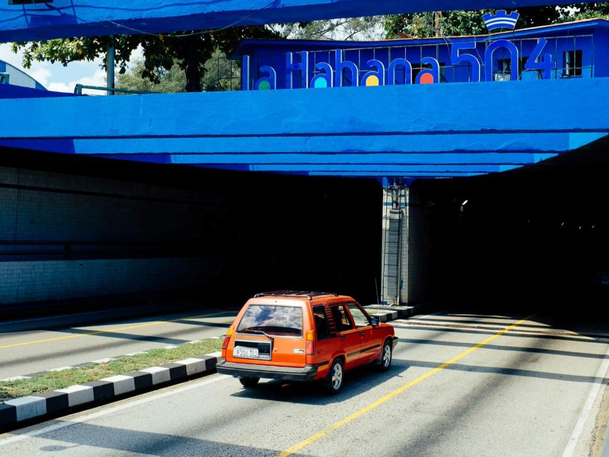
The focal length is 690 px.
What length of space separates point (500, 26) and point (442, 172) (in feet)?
37.0

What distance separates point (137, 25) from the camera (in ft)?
42.1

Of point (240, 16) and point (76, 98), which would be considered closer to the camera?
point (240, 16)

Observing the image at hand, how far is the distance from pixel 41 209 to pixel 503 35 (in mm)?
19557

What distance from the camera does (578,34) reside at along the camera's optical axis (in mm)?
29444

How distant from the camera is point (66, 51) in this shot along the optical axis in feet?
105

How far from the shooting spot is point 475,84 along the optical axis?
449 inches

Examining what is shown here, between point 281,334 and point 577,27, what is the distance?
77.6ft

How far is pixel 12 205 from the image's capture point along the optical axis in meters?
21.9

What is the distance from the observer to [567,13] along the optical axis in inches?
1732

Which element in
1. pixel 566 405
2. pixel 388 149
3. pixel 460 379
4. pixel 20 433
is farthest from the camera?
pixel 388 149

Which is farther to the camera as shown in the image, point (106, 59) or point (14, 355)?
point (106, 59)

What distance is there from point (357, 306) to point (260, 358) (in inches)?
102

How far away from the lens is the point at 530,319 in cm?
2172

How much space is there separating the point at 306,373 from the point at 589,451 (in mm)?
3959

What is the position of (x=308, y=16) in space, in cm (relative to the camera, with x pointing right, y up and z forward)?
(7, 362, 1178)

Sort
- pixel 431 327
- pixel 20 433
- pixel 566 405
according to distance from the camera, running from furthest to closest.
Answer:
pixel 431 327 → pixel 566 405 → pixel 20 433

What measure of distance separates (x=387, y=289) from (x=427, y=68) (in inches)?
492

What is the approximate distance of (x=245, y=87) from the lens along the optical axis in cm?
3201

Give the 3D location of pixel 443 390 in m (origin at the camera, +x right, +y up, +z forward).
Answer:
(2.27, -2.64, 11.09)

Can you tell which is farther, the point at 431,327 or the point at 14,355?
the point at 431,327

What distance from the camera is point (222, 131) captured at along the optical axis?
1301 centimetres

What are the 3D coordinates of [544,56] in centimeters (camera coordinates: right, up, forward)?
(1038, 745, 2922)
